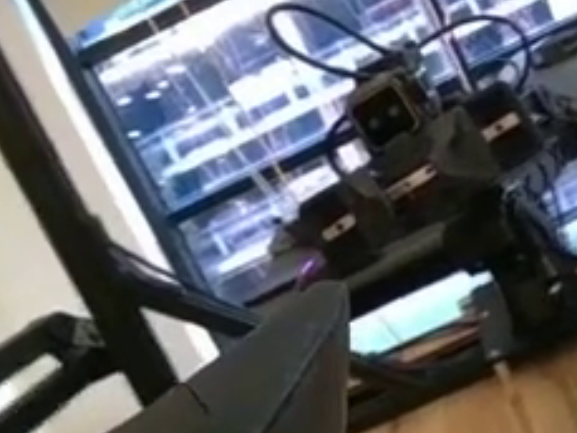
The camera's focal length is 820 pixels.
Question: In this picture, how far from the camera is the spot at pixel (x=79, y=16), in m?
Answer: 3.989 metres.

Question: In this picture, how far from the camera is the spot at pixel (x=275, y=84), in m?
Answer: 3.873 metres.

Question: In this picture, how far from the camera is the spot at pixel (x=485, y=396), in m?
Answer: 0.746 metres.

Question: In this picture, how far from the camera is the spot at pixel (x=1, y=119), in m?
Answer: 0.766 metres.

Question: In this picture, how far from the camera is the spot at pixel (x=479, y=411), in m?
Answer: 0.726 metres.

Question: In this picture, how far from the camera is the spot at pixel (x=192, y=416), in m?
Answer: 0.071 metres.

